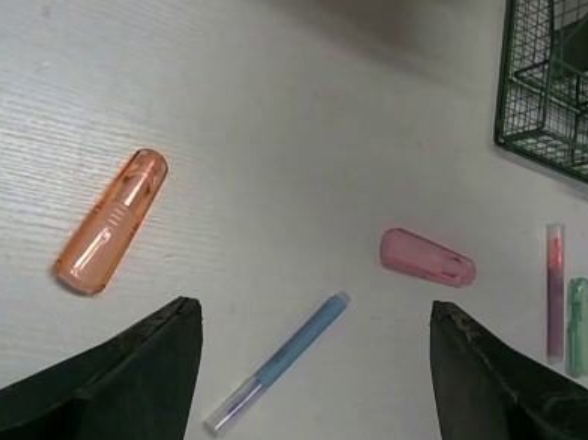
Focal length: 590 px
**Question:** Which direction, right or left as seen by the camera, moves the blue pen @ (275, 364) horizontally farther from the orange cap @ (112, 223)?
a. right
b. left
**Answer:** a. right

**Question:** If you swept your eyes down from the top edge of the picture, which of the orange cap @ (112, 223) or the blue pen @ (275, 364) would you come to first?
a. the blue pen
b. the orange cap
**Answer:** b. the orange cap

**Question:** After trading the spots of the pink cap @ (427, 257) and the blue pen @ (275, 364), which way would the pink cap @ (427, 257) have moved in the picture, left or right?
a. left
b. right
**Answer:** a. left

